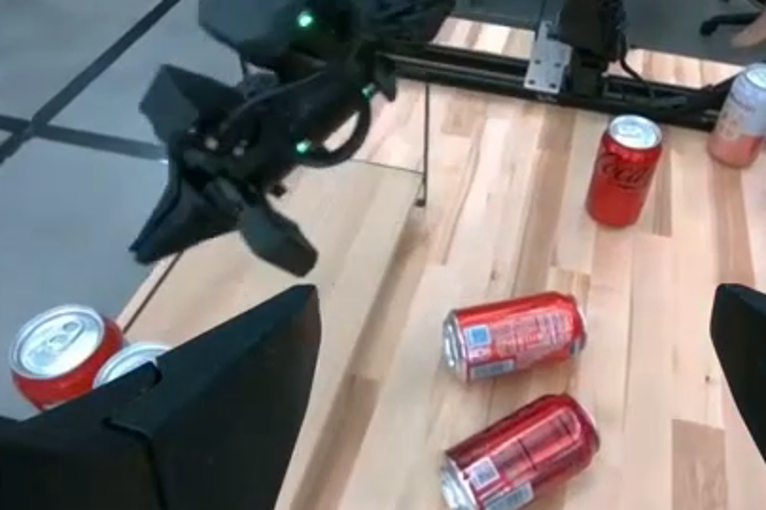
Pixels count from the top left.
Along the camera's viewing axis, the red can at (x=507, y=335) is 21 inches out.
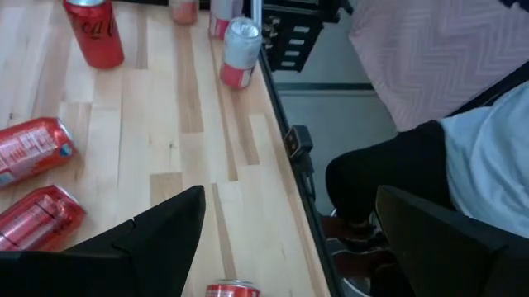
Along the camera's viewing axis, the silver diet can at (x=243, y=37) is 18 inches out.
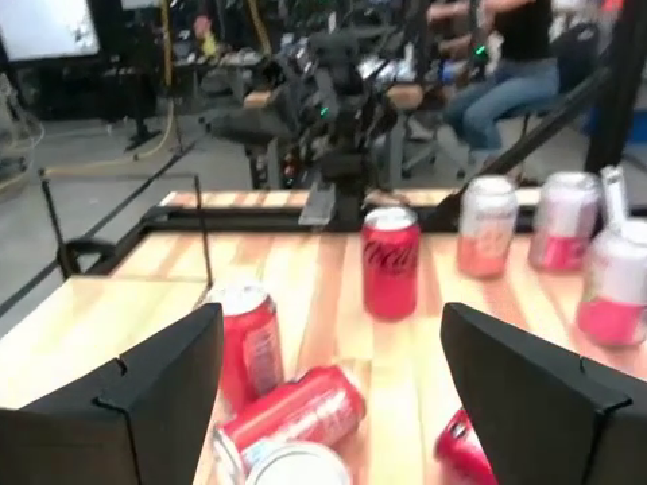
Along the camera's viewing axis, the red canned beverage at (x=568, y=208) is 22 inches out.
